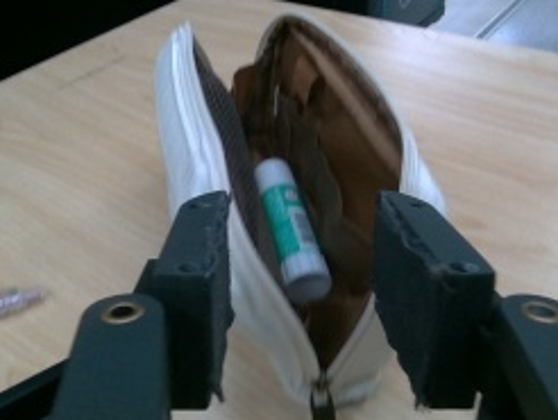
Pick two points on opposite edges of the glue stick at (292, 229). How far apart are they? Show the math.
True size: about 1.9 cm
Edge pixels: (272, 235), (310, 225)
Size in pixels = sqrt((310 - 272)^2 + (235 - 225)^2) = 39 px
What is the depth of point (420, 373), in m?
0.078
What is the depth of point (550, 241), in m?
0.273
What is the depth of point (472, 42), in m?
0.468
